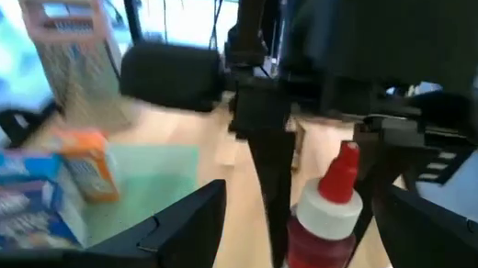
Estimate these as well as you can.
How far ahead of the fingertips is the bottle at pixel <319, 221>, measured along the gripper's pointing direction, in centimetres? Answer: Around 0.9 cm forward.
